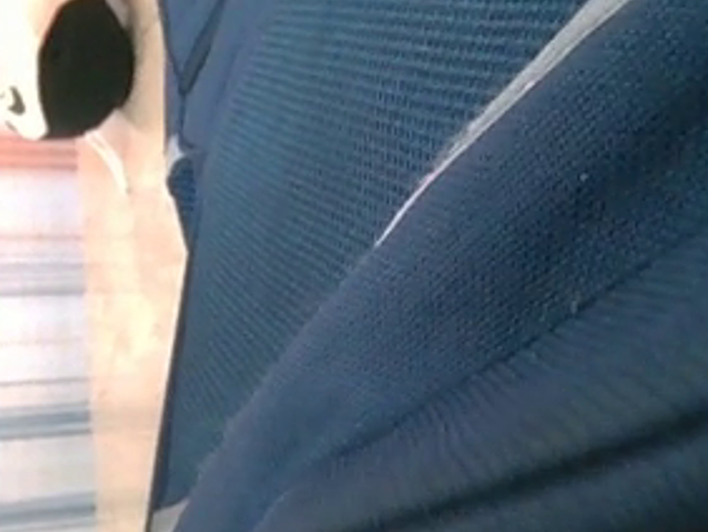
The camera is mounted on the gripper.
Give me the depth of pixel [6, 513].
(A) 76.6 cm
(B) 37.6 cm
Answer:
A
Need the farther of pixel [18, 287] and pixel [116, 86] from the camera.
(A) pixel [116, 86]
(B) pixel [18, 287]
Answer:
B
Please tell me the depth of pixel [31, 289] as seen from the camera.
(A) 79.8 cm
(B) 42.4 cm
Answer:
A
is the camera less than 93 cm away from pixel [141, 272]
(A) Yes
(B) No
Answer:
A
